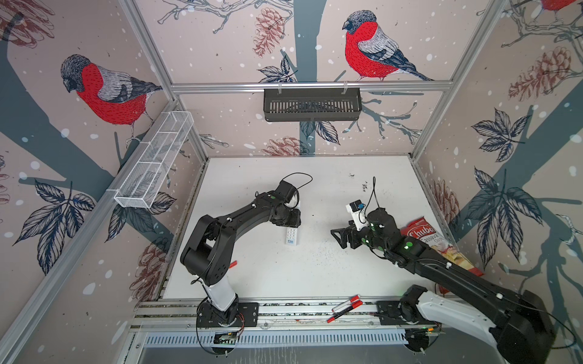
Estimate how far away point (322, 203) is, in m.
1.065
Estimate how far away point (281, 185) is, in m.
0.756
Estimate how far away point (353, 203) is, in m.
0.706
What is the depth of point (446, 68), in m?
0.910
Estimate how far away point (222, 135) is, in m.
1.199
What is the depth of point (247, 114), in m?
1.105
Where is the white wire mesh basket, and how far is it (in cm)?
(141, 184), 73.2 cm
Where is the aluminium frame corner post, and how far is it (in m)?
(135, 18), 0.759 m
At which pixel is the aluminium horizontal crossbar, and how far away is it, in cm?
(341, 86), 94.4 cm
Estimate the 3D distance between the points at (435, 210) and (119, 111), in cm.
134.8
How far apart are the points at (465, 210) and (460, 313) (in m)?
0.488
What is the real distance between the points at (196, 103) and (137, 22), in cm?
34.9
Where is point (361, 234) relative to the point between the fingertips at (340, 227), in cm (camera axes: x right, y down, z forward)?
4.4, -0.2, -10.8
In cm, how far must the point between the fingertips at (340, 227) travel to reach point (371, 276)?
22.9
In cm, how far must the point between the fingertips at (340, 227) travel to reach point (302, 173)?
23.8
